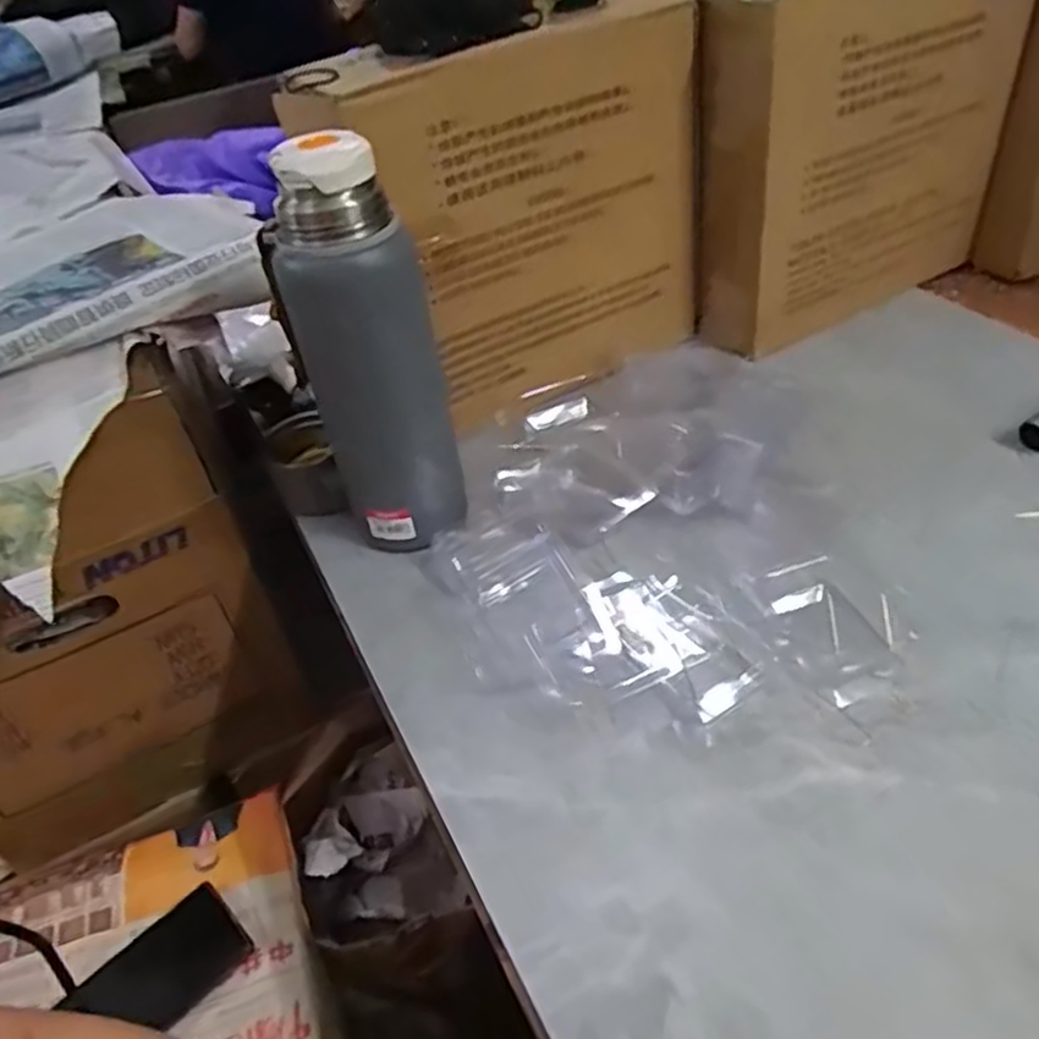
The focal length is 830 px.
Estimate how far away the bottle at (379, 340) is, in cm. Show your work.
Opposite edges: (299, 134), (435, 537)
True size ≈ 27.2 cm
Apparent size = sqrt((435 - 299)^2 + (537 - 134)^2) = 425 px
Depth = focal length * true size / apparent size = 830 * 27.2 / 425 = 53.1 cm
